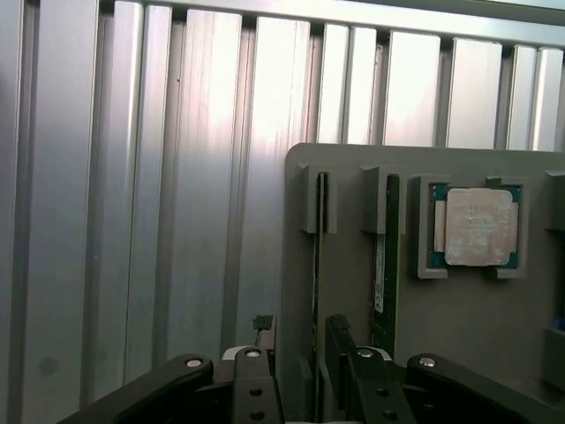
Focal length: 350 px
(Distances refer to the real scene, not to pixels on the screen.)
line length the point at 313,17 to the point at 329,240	5.2 in
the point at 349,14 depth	8.1 in
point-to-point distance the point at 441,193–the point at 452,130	1.8 in
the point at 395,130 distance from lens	8.2 in
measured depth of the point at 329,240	7.9 in
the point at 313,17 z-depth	8.0 in
